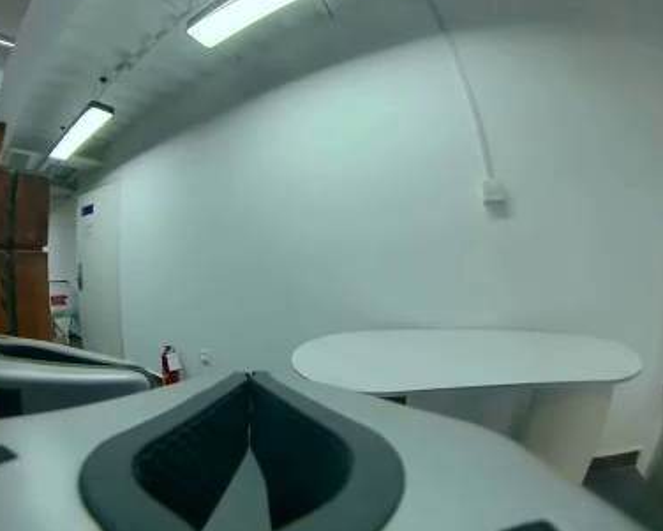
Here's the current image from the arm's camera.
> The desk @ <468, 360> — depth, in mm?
approx. 856 mm
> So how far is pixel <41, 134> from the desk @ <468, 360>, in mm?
approx. 3913 mm
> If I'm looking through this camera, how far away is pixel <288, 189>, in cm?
approx. 145.1 cm
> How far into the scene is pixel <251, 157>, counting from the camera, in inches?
approx. 60.0 in
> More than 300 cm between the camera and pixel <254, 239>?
no
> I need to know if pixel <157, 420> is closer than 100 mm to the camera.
yes
